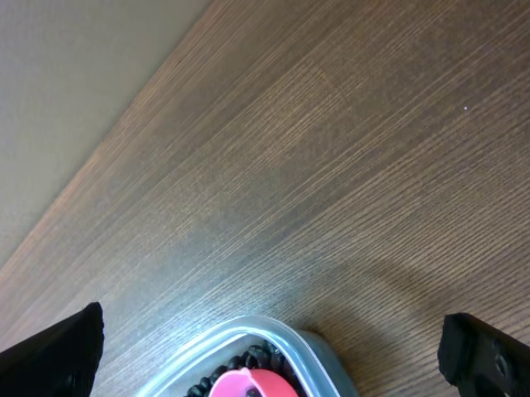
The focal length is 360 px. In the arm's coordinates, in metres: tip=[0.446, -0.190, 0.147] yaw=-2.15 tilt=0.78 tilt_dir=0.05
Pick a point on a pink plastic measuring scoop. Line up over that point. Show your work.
Pink plastic measuring scoop: at (240, 381)
Where the gripper would land: (400, 289)
Gap right in the picture ≈ -0.087 m
Gap up in the picture ≈ -0.056 m
Picture right, in the arm's axes = (cos(yaw), sin(yaw)) = (cos(-2.15), sin(-2.15)) = (-0.547, -0.837)
Picture up, in the arm's axes = (-sin(yaw), cos(yaw)) = (0.837, -0.547)
Move = gap right × picture right + gap up × picture up = -0.087 × (-0.547, -0.837) + (-0.056) × (0.837, -0.547) = (0.001, 0.103) m
Goal = tip + move = (0.446, -0.190) + (0.001, 0.103) = (0.447, -0.087) m
Distance to move = √(0.001² + 0.103²) = 0.103 m
Lined up already (within 0.02 m)? 0.103 ≥ 0.02, so no
